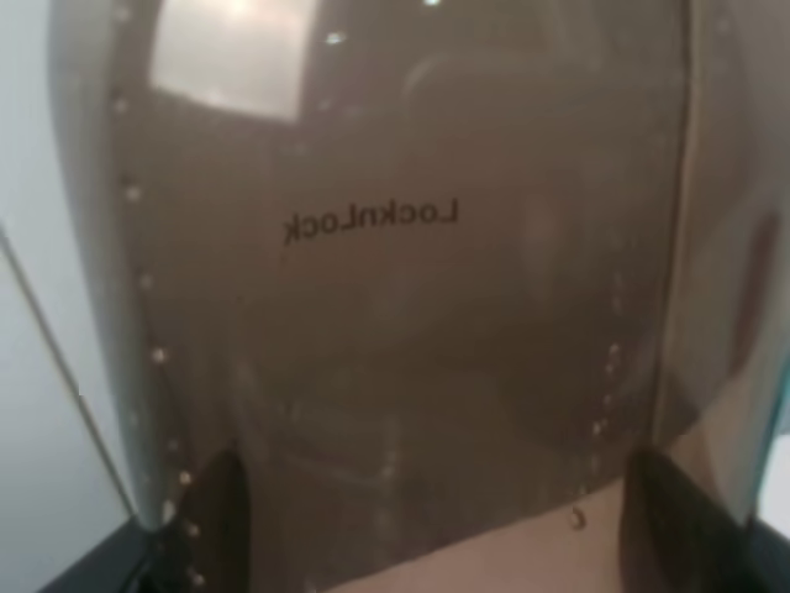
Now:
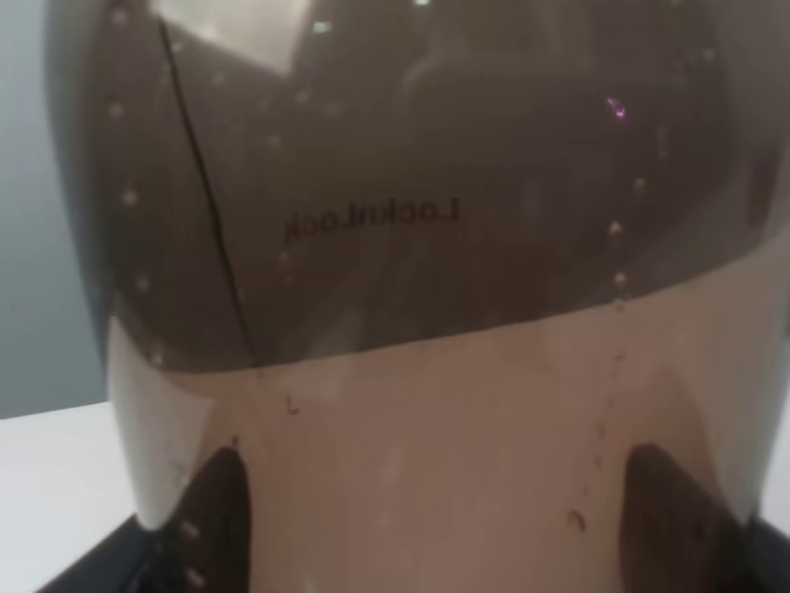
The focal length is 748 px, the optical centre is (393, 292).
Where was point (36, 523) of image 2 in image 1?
out of view
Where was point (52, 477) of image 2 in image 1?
out of view
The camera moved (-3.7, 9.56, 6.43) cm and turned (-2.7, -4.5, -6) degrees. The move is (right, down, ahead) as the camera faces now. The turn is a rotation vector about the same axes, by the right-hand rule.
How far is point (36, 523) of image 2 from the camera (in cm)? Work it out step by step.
Match in image 1: out of view, so can't triangulate
Depth by eye ≈ 23.3 cm
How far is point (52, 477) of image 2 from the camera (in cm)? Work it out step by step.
Match in image 1: out of view, so can't triangulate
Depth by eye ≈ 25.0 cm
